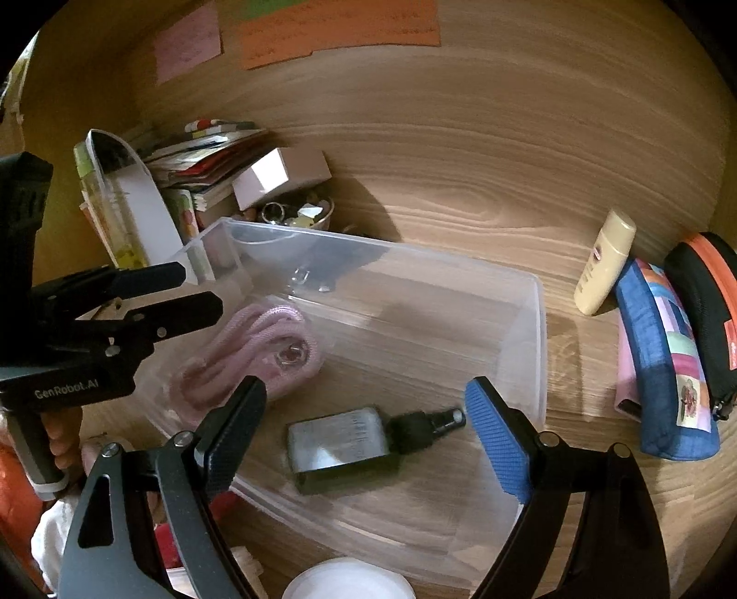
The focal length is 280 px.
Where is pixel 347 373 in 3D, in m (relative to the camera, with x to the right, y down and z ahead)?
(-0.013, 0.049, 0.199)

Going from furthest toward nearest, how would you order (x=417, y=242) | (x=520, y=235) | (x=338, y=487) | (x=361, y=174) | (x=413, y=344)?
(x=417, y=242), (x=361, y=174), (x=520, y=235), (x=413, y=344), (x=338, y=487)

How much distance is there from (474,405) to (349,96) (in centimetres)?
26.7

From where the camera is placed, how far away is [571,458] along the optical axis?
55 millimetres

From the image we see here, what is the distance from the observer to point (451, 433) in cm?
16.0

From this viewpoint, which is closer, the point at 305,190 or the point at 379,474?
the point at 379,474

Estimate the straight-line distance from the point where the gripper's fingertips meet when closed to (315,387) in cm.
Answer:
7.5

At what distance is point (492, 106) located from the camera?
176mm

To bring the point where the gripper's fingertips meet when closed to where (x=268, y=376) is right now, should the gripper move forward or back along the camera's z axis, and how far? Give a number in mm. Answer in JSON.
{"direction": "forward", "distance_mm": 41}

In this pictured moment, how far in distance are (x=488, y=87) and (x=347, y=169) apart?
6.45 inches

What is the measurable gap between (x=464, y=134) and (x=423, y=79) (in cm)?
6.1

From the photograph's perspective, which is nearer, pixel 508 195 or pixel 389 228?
pixel 508 195

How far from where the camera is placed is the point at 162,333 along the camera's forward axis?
107mm

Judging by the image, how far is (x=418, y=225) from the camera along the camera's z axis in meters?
0.28

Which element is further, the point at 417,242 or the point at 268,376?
the point at 417,242

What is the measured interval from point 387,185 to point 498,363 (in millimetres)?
196

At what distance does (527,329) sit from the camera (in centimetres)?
14.5

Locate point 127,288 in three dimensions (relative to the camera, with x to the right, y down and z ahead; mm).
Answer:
(-158, -11, 140)

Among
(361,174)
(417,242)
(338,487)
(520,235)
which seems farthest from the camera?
(417,242)

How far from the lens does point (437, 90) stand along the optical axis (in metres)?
0.18

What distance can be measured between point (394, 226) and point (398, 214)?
0.048 feet

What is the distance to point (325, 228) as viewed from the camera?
26.2 centimetres

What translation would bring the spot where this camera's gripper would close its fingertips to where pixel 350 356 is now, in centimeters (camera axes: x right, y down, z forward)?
(-1.1, 0.2, 7.9)

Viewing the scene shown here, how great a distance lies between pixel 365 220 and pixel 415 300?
14.4 centimetres

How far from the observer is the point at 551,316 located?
219 mm

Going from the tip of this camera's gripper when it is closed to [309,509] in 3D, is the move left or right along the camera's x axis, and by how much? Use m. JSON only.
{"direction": "left", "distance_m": 0.033}

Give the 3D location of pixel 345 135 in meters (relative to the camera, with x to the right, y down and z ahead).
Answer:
(-0.019, -0.168, 0.244)
